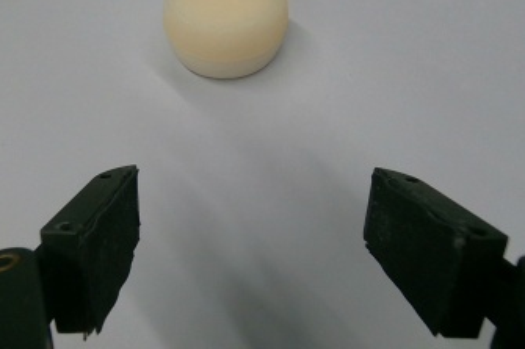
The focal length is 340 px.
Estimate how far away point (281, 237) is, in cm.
14.5
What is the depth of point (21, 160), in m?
0.170
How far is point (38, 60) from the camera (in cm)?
20.3
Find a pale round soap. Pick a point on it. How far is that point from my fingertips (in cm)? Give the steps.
Where the fingertips would meet: at (245, 180), depth ≈ 11.2 cm
Pale round soap: at (224, 8), depth ≈ 16.7 cm
Forward = object depth − fingertip depth = 16.7 − 11.2 = 5.5 cm
Right of the fingertips ≈ -0.6 cm
Down from the fingertips ≈ -8.1 cm
Straight-line distance = √(forward² + right² + down²) = √(5.5² + (-0.6)² + (-8.1)²) = 9.8 cm
